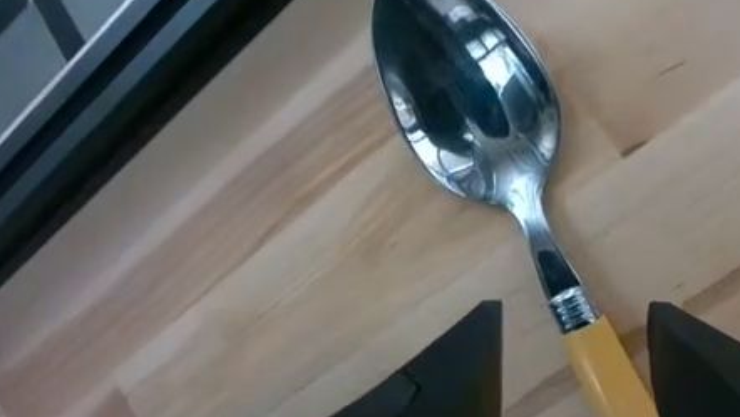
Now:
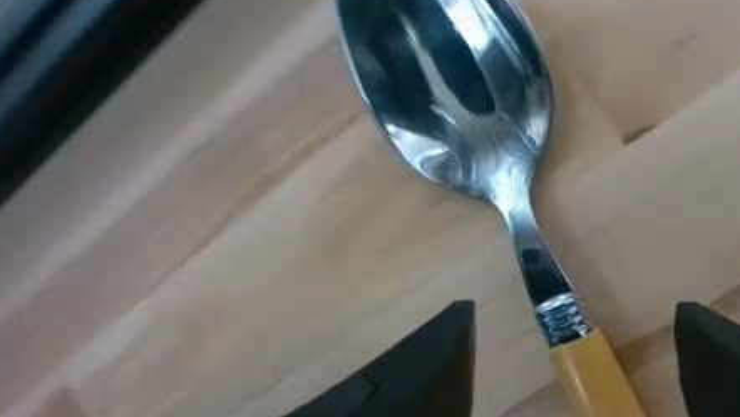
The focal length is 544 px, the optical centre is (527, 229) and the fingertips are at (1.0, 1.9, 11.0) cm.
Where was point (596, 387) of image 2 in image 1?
[604, 371]
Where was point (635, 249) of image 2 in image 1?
[633, 246]
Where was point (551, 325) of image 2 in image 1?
[563, 315]
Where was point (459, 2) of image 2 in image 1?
[482, 40]
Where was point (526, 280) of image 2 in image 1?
[540, 277]
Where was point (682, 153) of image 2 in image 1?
[671, 163]
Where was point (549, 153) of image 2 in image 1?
[558, 165]
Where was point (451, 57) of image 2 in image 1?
[472, 87]
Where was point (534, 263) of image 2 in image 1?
[548, 263]
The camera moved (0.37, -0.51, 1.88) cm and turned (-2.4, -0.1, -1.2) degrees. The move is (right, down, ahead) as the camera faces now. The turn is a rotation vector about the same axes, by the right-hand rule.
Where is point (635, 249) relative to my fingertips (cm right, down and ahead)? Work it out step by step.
In image 1: (633, 246)
Lens distortion: small
Corrected for the turn = (633, 246) rotated by (2.4, 0.1, 1.2) degrees = (634, 225)
Shift in y = 225 - 249 = -24 px
Pixels from centre = 225 - 229 = -4 px
Depth = (focal length × move down - pixels from centre × move ahead) / shift = (544 × (-0.51) - (-4) × 1.88) / (-24) = (-277.44 - (-7.52)) / (-24) = -269.92 / (-24) = 11.2 cm
Right of the camera = (x - centre x) × depth / focal length = (635 - 527) × 11.2 / 544 = 2.2 cm
Down from the camera = (y - centre y) × depth / focal length = (249 - 229) × 11.2 / 544 = 0.4 cm
From the fingertips = (right, down, depth) - fingertips = (2.2, 0.4, 11.2) - (1.0, 1.9, 11.0) = (1.2, -1.5, 0.2) cm
If I closed now, would that point be between the fingertips? maybe
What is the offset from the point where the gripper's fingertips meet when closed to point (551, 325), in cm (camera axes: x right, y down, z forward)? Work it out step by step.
In image 1: (563, 315)
Lens distortion: small
Corrected for the turn = (563, 315) rotated by (2.4, 0.1, 1.2) degrees = (562, 293)
Shift in y = 293 - 325 = -32 px
Pixels from centre = 293 - 229 = 64 px
Depth = (focal length × move down - pixels from centre × move ahead) / shift = (544 × (-0.51) - 64 × 1.88) / (-32) = (-277.44 - 120.32) / (-32) = -397.76 / (-32) = 12.4 cm
Right of the camera = (x - centre x) × depth / focal length = (551 - 527) × 12.4 / 544 = 0.5 cm
Down from the camera = (y - centre y) × depth / focal length = (325 - 229) × 12.4 / 544 = 2.2 cm
From the fingertips = (right, down, depth) - fingertips = (0.5, 2.2, 12.4) - (1.0, 1.9, 11.0) = (-0.5, 0.3, 1.4) cm
If I closed now, would that point be between the fingertips? maybe
